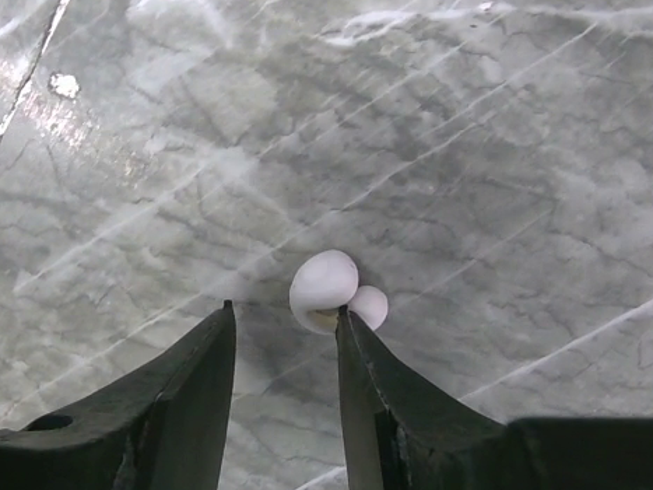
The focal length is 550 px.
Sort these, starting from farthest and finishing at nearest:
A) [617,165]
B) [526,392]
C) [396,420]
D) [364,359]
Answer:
[526,392] → [617,165] → [364,359] → [396,420]

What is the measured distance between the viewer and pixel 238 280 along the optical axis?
0.155 meters

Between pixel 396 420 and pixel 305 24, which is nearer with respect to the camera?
pixel 396 420

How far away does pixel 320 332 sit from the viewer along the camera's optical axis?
0.160m

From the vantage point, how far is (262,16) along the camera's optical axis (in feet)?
0.436

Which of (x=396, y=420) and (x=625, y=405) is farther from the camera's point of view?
(x=625, y=405)

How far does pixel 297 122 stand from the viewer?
142 mm

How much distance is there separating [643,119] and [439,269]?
2.58 inches

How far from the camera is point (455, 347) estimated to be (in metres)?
0.166

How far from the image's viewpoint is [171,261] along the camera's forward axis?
15.2cm

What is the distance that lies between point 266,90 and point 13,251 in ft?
0.272

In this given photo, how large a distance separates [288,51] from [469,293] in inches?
3.28

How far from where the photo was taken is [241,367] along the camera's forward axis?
6.47 inches

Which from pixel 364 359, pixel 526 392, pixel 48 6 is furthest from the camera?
pixel 526 392

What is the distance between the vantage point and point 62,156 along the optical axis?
14.1 centimetres

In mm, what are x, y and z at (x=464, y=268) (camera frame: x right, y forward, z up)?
(39, 158, -7)

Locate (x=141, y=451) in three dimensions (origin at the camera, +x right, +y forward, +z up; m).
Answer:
(-0.023, 0.068, -0.026)

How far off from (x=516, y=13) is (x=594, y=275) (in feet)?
0.250

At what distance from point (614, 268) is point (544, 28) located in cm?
7.0

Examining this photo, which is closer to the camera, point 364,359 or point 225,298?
point 364,359

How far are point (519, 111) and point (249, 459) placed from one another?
0.432 feet

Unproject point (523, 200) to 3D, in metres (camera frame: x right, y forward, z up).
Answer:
(0.054, 0.152, 0.012)

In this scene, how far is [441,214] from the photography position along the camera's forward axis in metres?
0.152
